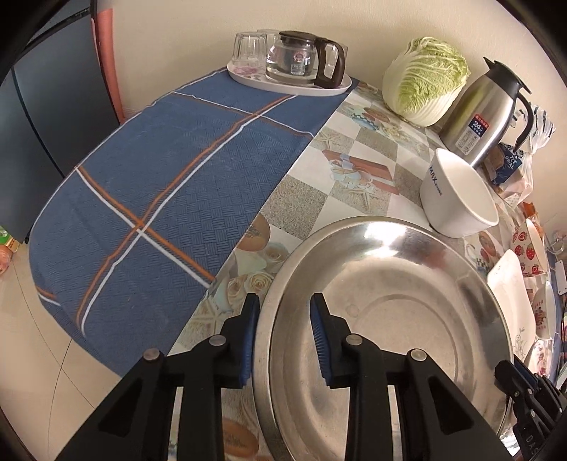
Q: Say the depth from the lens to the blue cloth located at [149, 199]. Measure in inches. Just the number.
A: 7.3
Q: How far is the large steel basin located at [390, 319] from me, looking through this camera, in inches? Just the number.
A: 5.7
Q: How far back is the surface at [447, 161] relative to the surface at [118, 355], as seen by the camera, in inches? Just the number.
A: 3.7
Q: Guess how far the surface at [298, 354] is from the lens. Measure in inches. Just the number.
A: 4.7
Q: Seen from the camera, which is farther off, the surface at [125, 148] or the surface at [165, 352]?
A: surface at [125, 148]
